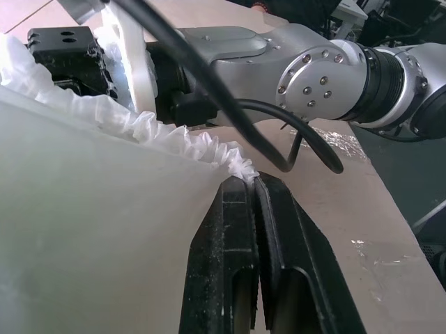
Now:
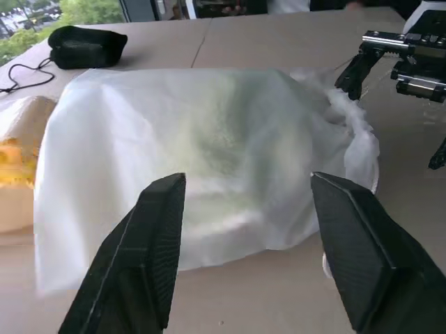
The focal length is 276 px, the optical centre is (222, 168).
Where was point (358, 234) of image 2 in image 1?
on the gripper
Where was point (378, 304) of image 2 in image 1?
on the gripper
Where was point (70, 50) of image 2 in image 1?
out of view
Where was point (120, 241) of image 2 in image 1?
on the gripper
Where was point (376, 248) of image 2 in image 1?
on the gripper
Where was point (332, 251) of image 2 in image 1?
on the gripper
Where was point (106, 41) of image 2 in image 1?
out of view
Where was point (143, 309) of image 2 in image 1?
on the gripper
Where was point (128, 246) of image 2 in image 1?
on the gripper
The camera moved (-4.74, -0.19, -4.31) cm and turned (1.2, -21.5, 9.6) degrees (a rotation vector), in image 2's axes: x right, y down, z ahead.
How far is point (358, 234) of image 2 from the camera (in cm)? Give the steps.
Match in image 1: it moves with the camera, so can't triangulate
Estimated depth ≈ 6.8 cm
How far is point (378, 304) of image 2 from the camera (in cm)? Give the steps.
Match in image 1: it moves with the camera, so can't triangulate
Estimated depth ≈ 6.3 cm
